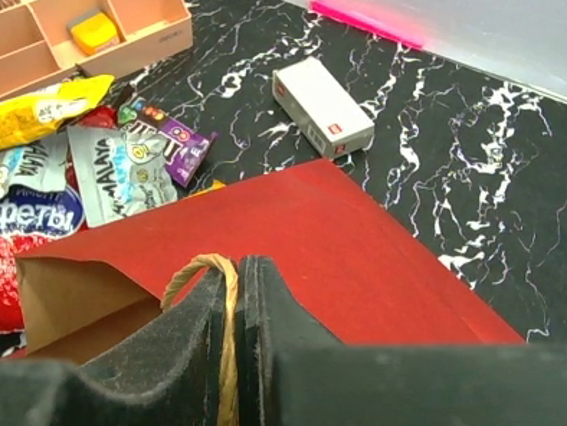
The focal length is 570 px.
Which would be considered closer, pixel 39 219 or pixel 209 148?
pixel 39 219

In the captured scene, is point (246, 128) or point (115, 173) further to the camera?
point (246, 128)

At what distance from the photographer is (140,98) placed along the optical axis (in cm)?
58.1

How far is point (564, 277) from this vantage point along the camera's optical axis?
1.732ft

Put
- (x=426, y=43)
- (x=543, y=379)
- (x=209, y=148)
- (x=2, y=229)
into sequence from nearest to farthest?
(x=543, y=379) → (x=2, y=229) → (x=209, y=148) → (x=426, y=43)

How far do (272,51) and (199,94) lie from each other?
11.6cm

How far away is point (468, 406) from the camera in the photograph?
0.033 meters

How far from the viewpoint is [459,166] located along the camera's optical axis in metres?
0.597

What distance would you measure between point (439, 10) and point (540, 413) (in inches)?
28.32

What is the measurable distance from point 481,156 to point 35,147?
0.442m

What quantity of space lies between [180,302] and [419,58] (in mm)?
647

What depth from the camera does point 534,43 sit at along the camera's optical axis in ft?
2.163

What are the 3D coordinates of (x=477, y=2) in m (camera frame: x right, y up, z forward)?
(0.225, 0.245, 0.655)

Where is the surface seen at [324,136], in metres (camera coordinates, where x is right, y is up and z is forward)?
(0.041, 0.077, 0.568)

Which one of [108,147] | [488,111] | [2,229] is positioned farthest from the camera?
[488,111]

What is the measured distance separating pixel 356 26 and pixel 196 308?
676 millimetres

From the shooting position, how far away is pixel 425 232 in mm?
546

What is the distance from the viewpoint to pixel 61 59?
0.610m

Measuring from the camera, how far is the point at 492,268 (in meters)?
0.527

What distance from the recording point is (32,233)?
17.21 inches

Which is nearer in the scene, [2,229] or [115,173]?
[2,229]

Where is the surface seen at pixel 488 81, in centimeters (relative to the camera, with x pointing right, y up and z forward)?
(24.6, 15.8, 68.0)

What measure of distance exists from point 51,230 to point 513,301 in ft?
1.310
